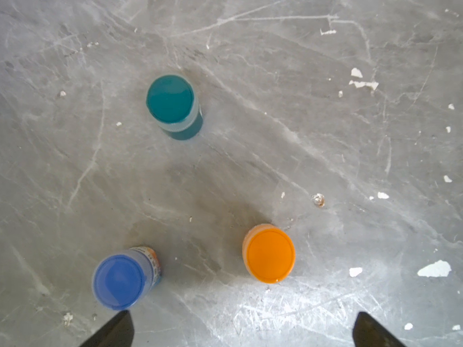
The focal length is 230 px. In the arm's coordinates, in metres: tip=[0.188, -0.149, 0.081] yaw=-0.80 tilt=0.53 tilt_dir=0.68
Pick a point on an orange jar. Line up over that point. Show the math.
Orange jar: pixel (268, 246)
Spot straight below the gripper: (234, 273)
Gap right in the image ≈ 0.021 m
Gap up in the image ≈ 0.024 m
Image right, in the arm's axes = (cos(yaw), sin(yaw)) = (cos(-0.80), sin(-0.80)) = (0.697, -0.717)
Image up, in the arm's axes = (-sin(yaw), cos(yaw)) = (0.717, 0.697)
Move = gap right × image right + gap up × image up = 0.021 × (0.697, -0.717) + 0.024 × (0.717, 0.697) = (0.032, 0.002) m
New position = tip + move = (0.188, -0.149) + (0.032, 0.002) = (0.220, -0.147) m
Distance to move = √(0.032² + 0.002²) = 0.032 m
Lined up before moving (within 0.02 m)? 0.032 ≥ 0.02, so no
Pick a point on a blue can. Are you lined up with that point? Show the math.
Blue can: pixel (128, 273)
Spot straight below the gripper: (234, 273)
Gap right in the image ≈ -0.067 m
Gap up in the image ≈ 0.009 m
Image right, in the arm's axes = (cos(yaw), sin(yaw)) = (cos(-0.80), sin(-0.80)) = (0.697, -0.717)
Image up, in the arm's axes = (-sin(yaw), cos(yaw)) = (0.717, 0.697)
Move = gap right × image right + gap up × image up = -0.067 × (0.697, -0.717) + 0.009 × (0.717, 0.697) = (-0.040, 0.054) m
New position = tip + move = (0.188, -0.149) + (-0.040, 0.054) = (0.148, -0.095) m
Distance to move = √((-0.040)² + 0.054²) = 0.067 m
Lined up (within 0.02 m)? 0.067 ≥ 0.02, so no
